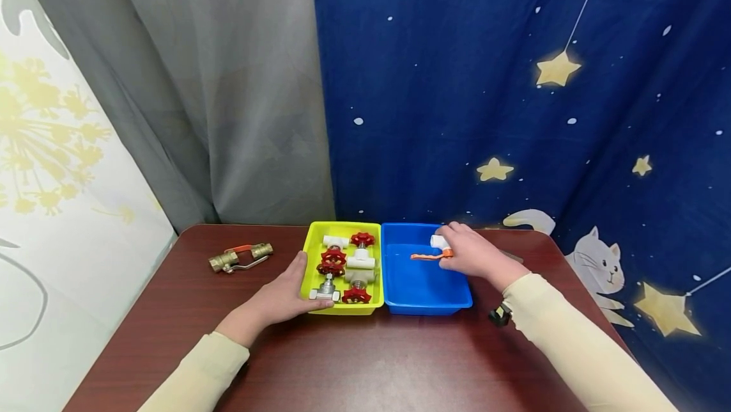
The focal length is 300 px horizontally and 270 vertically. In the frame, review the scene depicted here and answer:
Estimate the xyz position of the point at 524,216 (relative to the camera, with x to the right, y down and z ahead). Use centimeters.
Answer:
(42.6, 3.1, 79.9)

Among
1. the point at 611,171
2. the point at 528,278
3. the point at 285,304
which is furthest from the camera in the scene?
the point at 611,171

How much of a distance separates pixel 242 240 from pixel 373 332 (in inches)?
16.36

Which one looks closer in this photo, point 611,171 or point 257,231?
point 611,171

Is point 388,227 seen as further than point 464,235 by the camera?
Yes

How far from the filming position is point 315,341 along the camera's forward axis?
576 millimetres

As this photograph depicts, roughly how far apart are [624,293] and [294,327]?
659 mm

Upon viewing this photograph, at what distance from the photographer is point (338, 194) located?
746 millimetres

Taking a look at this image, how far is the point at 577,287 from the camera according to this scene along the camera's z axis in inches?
26.97

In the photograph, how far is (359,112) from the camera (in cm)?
60.0

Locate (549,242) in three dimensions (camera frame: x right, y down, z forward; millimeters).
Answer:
(492, 110, 790)

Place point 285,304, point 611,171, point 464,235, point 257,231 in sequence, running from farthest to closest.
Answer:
1. point 257,231
2. point 611,171
3. point 464,235
4. point 285,304

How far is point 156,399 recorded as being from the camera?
0.389m

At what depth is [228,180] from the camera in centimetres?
76.3

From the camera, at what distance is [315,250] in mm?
739

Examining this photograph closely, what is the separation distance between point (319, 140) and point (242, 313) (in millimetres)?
392

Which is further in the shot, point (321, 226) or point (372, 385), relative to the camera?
point (321, 226)

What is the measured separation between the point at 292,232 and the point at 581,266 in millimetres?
713

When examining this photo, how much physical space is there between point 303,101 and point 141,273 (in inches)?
20.68

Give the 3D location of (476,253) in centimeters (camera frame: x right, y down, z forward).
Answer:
(19.8, 9.5, 53.0)

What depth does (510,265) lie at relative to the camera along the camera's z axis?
505mm

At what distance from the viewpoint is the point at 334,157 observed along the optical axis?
67.4 cm

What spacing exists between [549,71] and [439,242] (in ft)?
1.320
